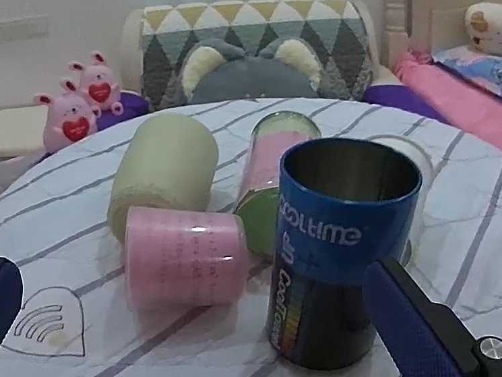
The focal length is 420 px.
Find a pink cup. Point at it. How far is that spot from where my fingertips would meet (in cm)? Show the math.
Where the fingertips would meet: at (189, 248), depth: about 13.1 cm
Pink cup: at (182, 258), depth: about 21.9 cm
Ahead = object depth - fingertip depth = 21.9 - 13.1 = 8.8 cm
Right of the fingertips: about -0.4 cm
Down from the fingertips: about 2.9 cm
Total distance = sqrt(ahead^2 + right^2 + down^2) = sqrt(8.8^2 + (-0.4)^2 + 2.9^2) = 9.3 cm
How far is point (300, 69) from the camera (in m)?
1.03
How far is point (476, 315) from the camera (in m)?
0.19
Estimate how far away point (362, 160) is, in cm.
19.6
